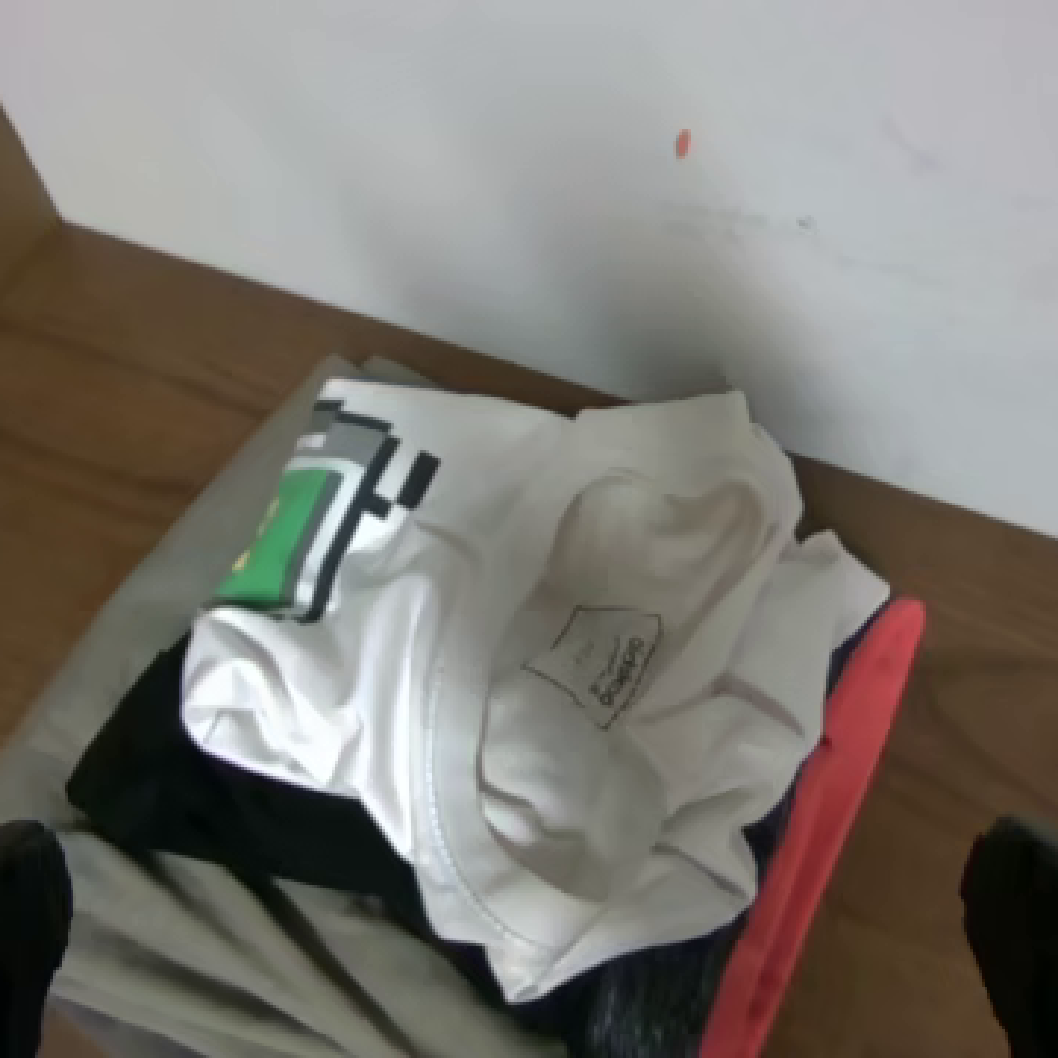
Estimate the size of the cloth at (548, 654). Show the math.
Real span ≈ 21.8 cm
Endpoints: (274, 502), (786, 786)
Span in the image = √((786 - 274)² + (786 - 502)²) = 585 px
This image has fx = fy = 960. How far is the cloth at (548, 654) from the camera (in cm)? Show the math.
Depth = focal length · real span / span in the image = 960 · 21.8 / 585 = 35.8 cm
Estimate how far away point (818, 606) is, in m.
0.350
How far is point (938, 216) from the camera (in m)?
0.352
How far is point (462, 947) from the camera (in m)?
0.320
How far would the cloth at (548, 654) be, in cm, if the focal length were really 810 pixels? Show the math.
Depth = focal length · real span / span in the image = 810 · 21.8 / 585 = 30.2 cm
